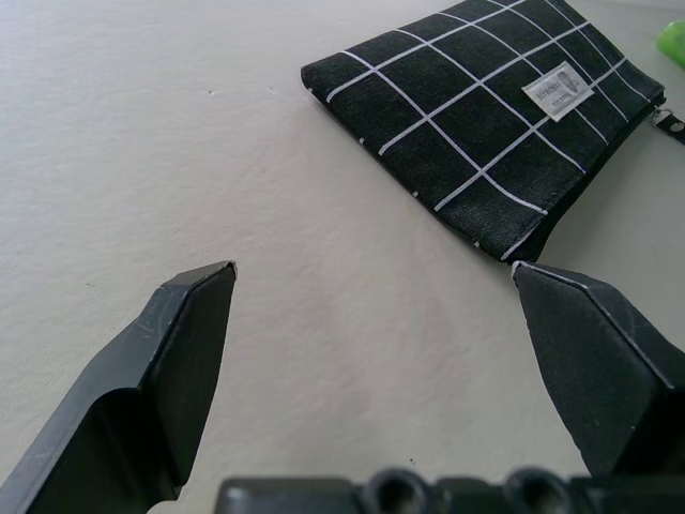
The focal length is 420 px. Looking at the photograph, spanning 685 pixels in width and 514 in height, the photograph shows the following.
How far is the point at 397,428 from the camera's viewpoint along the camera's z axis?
0.139m

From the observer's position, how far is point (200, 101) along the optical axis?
0.184 metres

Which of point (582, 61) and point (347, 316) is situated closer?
point (347, 316)

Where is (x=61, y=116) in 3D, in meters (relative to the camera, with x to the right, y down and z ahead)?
(-0.109, -0.055, 0.161)

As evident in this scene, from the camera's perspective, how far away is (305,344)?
144 millimetres

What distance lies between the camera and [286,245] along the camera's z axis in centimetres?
16.0

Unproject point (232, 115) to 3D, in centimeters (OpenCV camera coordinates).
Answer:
(-4.8, -6.3, 18.5)

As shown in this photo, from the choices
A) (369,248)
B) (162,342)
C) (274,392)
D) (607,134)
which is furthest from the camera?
(607,134)

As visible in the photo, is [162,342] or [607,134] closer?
[162,342]

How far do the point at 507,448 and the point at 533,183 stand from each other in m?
0.117

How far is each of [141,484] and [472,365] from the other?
12.1 centimetres

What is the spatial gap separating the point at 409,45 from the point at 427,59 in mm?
13

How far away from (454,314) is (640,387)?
0.107 m

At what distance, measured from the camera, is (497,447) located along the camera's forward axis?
14.4cm

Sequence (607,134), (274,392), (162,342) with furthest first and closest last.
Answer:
1. (607,134)
2. (274,392)
3. (162,342)

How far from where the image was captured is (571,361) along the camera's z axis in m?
0.080

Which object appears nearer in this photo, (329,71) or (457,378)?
(457,378)

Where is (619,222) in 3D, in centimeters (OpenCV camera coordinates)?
(14.5, -1.9, 22.0)

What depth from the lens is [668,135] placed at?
0.930ft

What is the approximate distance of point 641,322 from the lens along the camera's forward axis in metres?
0.069

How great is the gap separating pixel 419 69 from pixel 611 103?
0.127 m

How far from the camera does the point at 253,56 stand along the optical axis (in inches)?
8.23

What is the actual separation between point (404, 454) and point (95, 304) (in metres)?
0.109
